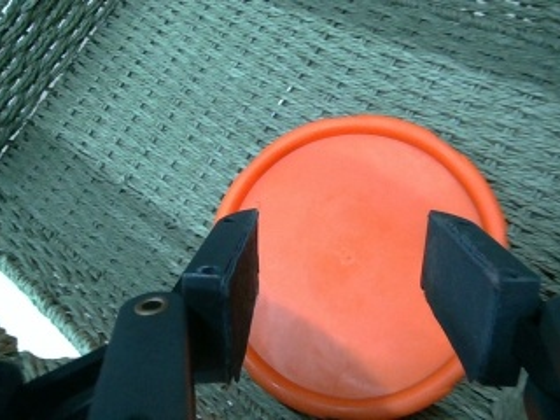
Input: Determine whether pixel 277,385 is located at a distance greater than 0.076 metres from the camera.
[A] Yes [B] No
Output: A
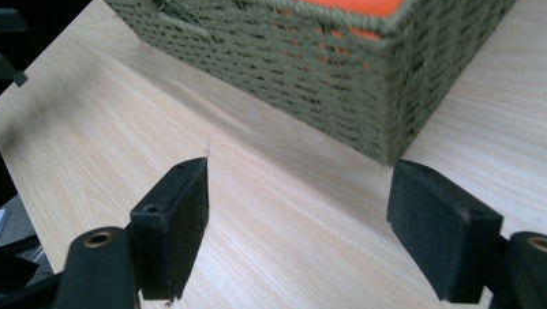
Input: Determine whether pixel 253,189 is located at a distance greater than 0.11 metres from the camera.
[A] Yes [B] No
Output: A
